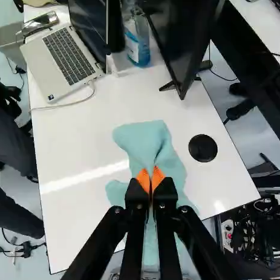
deeper object, the soft pale-green cloth towel near column 144, row 139 vs the point at column 132, row 39: the point at column 132, row 39
deeper object, the black flat-screen monitor near column 183, row 32 vs the flat black disc near column 202, row 148: the flat black disc
deeper object, the point at column 109, row 156 vs the point at column 225, row 81: the point at column 225, row 81
deeper object, the point at column 10, row 40 vs the point at column 107, row 56: the point at column 10, row 40
